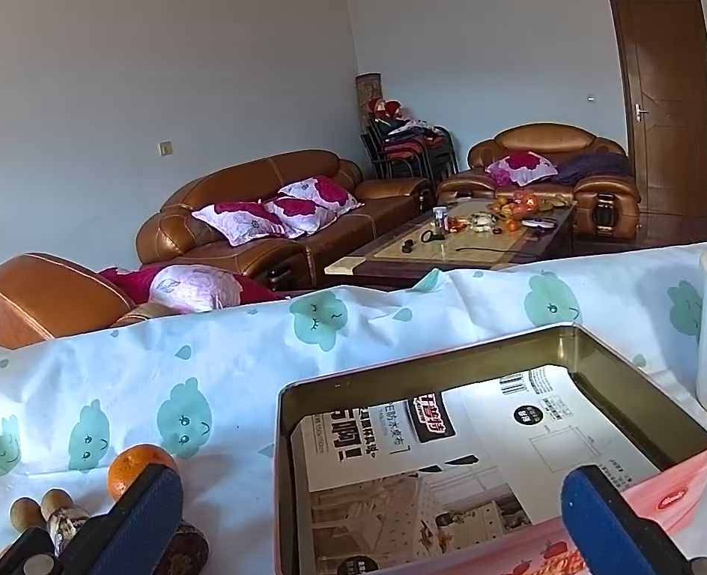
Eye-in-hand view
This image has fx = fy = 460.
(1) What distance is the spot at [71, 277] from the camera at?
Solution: 115 cm
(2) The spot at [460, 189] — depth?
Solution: 349 cm
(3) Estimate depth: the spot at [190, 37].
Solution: 277 cm
